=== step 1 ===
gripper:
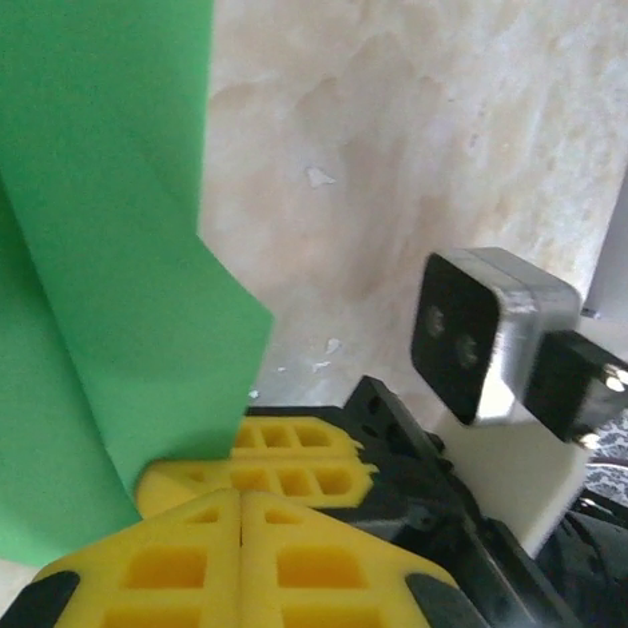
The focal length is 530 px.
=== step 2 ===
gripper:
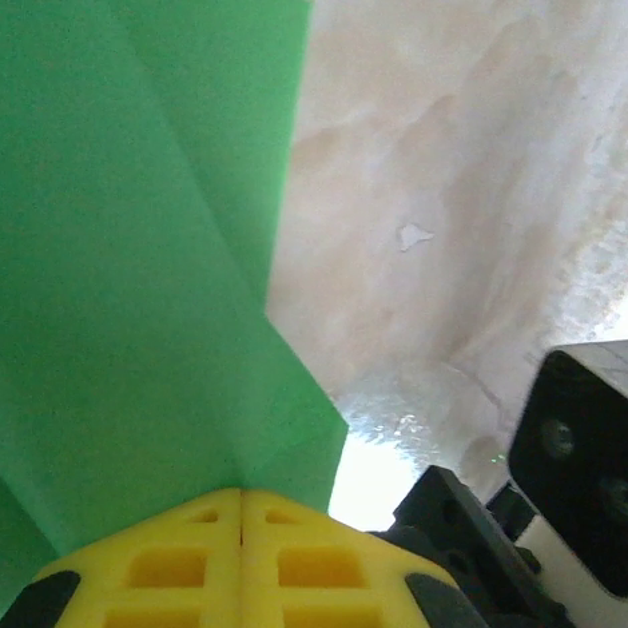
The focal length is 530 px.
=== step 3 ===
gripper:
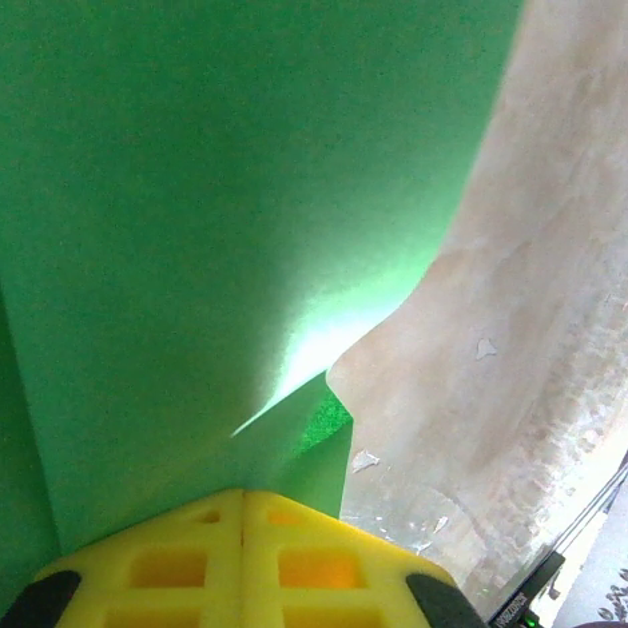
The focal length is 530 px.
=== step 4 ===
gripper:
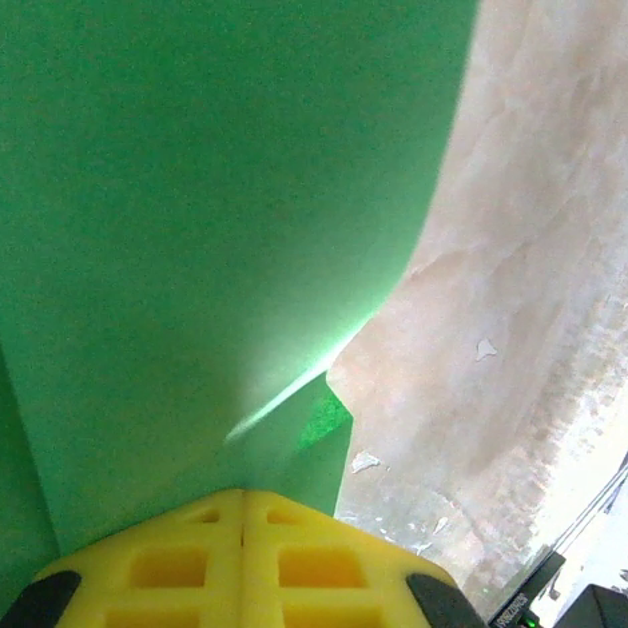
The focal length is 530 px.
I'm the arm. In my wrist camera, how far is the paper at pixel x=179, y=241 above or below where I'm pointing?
Up by 5.4 cm
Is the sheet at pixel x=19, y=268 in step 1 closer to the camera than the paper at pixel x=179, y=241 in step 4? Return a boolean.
False
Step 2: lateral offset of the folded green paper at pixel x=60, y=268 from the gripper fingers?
Left by 2.1 cm
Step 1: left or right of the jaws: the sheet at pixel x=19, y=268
Left
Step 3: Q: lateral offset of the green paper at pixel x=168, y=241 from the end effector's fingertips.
Left by 0.9 cm
